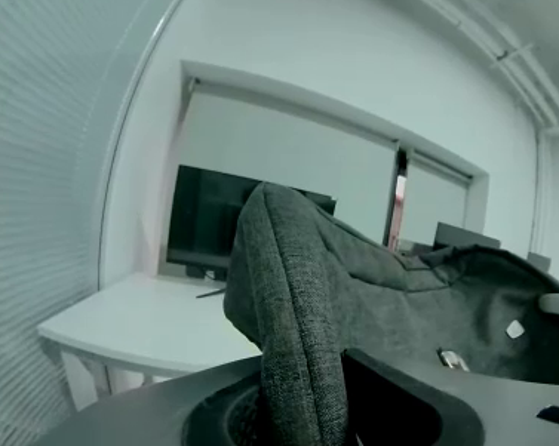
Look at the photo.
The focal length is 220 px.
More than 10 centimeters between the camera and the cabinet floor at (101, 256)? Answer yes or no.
not in view
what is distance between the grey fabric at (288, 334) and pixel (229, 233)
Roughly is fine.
approximately 79 centimeters
